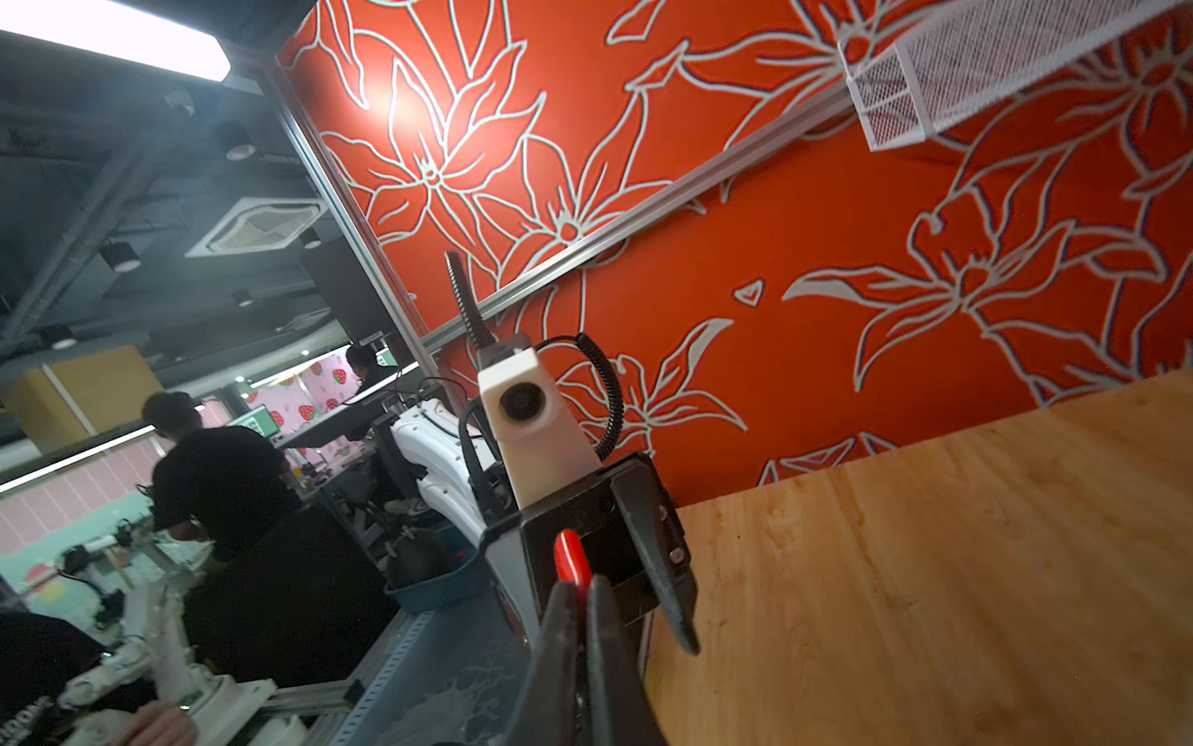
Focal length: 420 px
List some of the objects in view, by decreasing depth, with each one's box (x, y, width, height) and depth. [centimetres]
1. computer monitor: [301, 236, 113, 132], 92.0 cm
2. blue plastic bin: [385, 526, 106, 88], 75.6 cm
3. white wire basket: [845, 0, 342, 150], 36.7 cm

